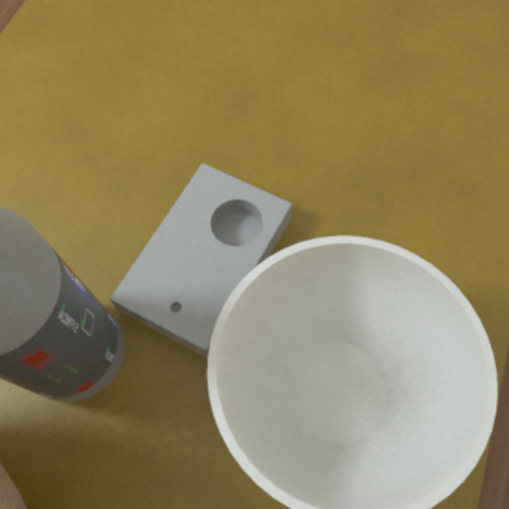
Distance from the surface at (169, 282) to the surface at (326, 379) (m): 0.097
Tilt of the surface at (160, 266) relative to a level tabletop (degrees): 0
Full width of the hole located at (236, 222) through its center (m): 0.030
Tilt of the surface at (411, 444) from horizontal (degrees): 55
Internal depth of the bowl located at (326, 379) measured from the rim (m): 0.060
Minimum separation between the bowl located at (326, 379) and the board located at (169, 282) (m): 0.020
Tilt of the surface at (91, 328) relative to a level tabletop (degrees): 90
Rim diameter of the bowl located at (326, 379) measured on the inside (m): 0.112
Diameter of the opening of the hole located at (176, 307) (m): 0.006
